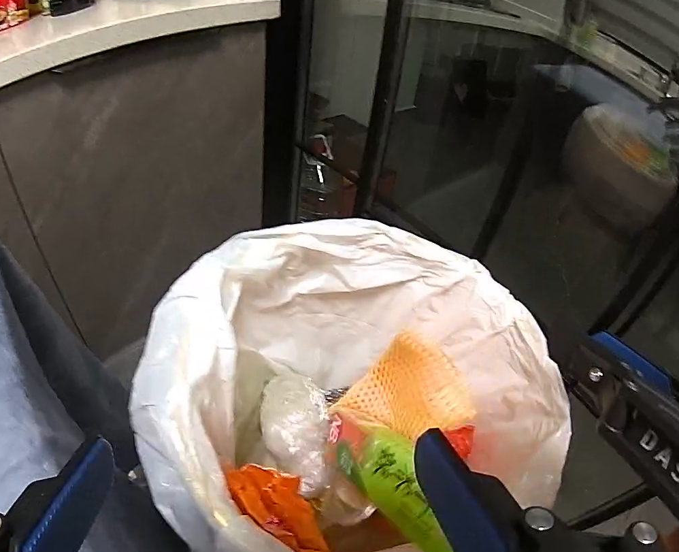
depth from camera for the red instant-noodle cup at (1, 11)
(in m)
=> about 0.530 meters
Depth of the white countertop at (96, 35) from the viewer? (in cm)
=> about 46.7 centimeters
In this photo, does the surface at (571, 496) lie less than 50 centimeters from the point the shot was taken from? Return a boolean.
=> false
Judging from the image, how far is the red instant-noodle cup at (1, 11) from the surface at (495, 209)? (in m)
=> about 1.039 meters
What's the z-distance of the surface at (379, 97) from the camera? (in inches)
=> about 25.4 inches
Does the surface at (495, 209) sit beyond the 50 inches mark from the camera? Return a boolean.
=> false
